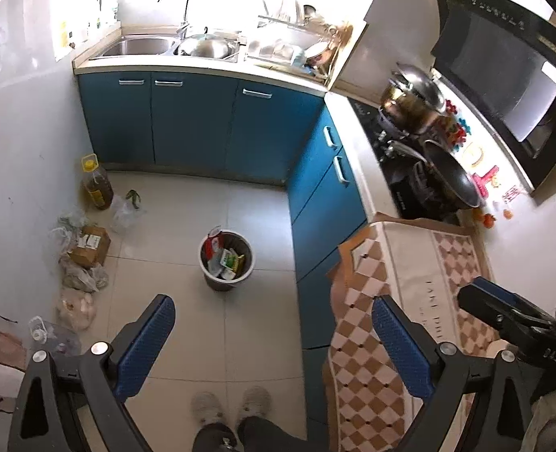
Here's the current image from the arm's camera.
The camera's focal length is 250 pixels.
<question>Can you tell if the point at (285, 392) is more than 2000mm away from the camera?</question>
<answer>No.</answer>
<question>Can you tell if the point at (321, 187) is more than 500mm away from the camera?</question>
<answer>Yes.</answer>
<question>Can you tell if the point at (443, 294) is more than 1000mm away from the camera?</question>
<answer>No.</answer>
